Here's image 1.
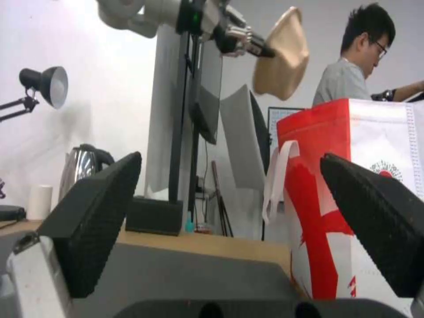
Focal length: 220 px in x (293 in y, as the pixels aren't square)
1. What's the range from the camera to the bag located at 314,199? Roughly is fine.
349mm
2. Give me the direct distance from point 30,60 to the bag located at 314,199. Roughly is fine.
1299mm
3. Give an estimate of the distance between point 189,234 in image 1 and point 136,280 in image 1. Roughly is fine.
431mm
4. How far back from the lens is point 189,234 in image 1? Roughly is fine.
869mm
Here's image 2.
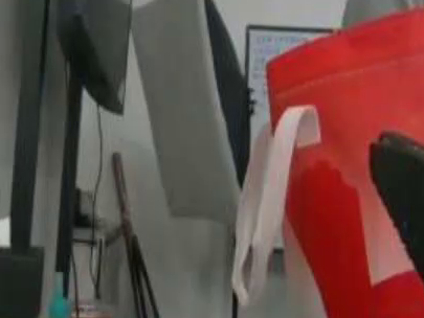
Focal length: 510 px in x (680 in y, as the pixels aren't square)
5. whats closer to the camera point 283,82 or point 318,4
point 283,82
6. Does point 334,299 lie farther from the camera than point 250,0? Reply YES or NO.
NO
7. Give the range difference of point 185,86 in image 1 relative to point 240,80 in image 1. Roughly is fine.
-2086mm
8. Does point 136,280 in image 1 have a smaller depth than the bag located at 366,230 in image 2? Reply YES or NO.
NO
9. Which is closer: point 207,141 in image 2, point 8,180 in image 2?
point 8,180 in image 2
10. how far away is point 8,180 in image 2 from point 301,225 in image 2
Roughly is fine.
914mm
